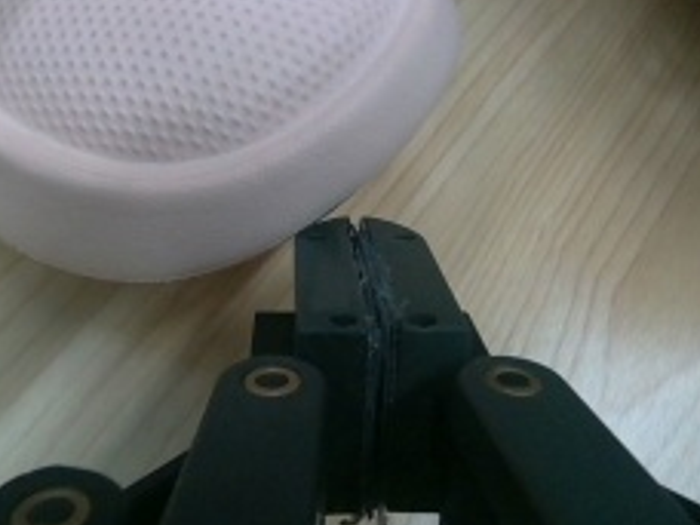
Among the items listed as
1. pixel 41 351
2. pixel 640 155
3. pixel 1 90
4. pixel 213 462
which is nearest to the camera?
pixel 213 462

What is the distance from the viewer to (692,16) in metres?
0.17

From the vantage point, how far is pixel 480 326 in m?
0.13

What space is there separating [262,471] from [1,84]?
0.212ft

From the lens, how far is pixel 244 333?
127 mm

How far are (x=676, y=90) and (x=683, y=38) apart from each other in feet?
0.05

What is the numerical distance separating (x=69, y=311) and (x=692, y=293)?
125mm

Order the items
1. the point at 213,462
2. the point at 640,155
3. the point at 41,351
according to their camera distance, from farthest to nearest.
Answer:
the point at 640,155 → the point at 41,351 → the point at 213,462

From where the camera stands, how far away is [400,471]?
8.2 centimetres

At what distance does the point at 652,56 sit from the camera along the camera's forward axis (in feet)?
0.54

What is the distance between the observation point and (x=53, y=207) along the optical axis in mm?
101

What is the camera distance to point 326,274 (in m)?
0.09

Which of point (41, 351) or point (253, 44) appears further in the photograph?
point (41, 351)

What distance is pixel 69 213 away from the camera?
101 millimetres

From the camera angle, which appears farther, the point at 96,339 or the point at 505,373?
the point at 96,339

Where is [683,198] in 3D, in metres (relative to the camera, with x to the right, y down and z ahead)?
(0.072, -0.014, 0.151)

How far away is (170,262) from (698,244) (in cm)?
11.1

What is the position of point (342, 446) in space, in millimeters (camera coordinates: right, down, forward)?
(-1, 22, 81)

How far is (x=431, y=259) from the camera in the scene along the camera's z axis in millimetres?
95

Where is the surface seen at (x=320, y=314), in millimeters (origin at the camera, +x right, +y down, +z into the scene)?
(-4, 6, 81)

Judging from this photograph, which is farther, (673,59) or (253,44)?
(673,59)

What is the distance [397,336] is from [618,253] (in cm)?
8.3

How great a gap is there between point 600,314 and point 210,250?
8.4 centimetres
